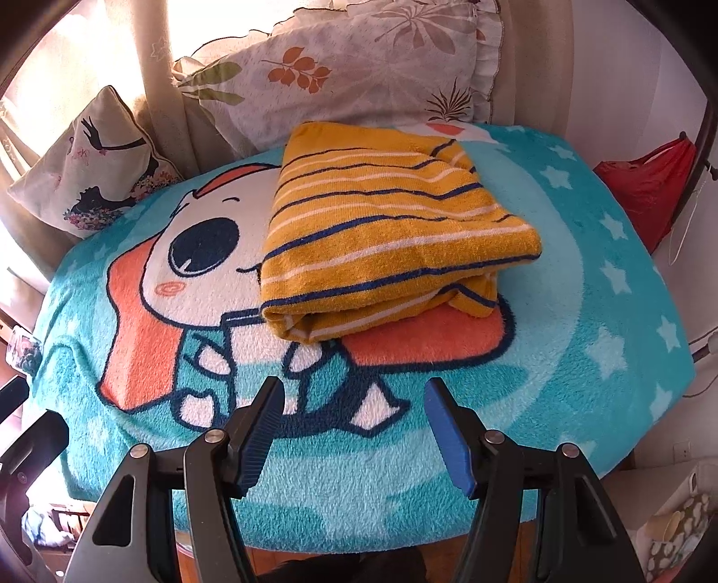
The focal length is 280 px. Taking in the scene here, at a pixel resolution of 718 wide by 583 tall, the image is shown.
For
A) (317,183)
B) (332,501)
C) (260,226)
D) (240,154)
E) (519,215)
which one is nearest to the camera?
(332,501)

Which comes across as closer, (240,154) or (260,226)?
(260,226)

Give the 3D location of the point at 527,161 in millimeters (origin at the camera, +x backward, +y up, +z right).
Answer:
(-302, 213, 250)

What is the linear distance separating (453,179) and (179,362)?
28.9 cm

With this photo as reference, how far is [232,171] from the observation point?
0.37 metres

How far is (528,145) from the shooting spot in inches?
12.79

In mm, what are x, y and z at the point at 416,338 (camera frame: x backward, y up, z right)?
(-207, -23, 47)

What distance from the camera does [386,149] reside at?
24.1cm

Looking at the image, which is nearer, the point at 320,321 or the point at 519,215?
the point at 320,321

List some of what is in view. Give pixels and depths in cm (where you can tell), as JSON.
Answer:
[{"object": "cushion", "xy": [85, 165]}, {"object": "folded yellow striped garment", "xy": [386, 232], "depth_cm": 16.4}, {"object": "fluffy teal cartoon blanket", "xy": [583, 314], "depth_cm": 19.1}, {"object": "pillow", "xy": [350, 67]}]

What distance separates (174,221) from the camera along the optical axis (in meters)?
0.33

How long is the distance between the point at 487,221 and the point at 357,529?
22.4cm

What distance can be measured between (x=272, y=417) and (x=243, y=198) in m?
0.32

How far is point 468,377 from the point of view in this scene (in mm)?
187

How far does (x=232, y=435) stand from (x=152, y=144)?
50.6 cm

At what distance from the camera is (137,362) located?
0.736 ft

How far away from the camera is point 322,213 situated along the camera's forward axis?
0.608 ft

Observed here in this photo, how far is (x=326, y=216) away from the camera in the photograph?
0.18 meters
